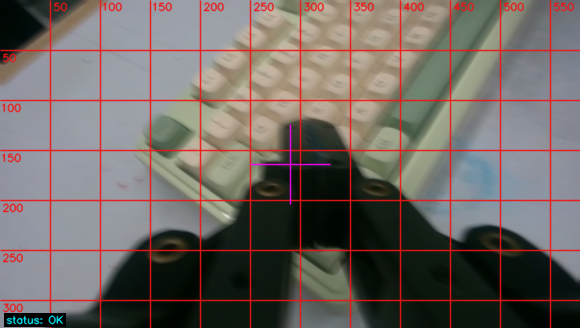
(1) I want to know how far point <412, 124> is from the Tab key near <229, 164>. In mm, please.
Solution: 87 mm
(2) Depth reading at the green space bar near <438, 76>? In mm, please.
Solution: 145 mm
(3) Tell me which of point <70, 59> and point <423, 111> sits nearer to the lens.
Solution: point <423, 111>
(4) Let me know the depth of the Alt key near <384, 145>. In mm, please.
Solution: 132 mm
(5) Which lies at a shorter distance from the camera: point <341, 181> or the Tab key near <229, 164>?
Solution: point <341, 181>
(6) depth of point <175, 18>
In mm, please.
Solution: 284 mm
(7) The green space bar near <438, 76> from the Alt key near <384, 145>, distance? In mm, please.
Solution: 49 mm
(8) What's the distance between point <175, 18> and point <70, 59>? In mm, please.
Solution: 114 mm
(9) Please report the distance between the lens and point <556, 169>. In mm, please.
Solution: 137 mm
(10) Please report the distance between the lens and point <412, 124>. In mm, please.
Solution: 135 mm
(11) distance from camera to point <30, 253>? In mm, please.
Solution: 184 mm
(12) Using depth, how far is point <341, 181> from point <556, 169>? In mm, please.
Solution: 120 mm
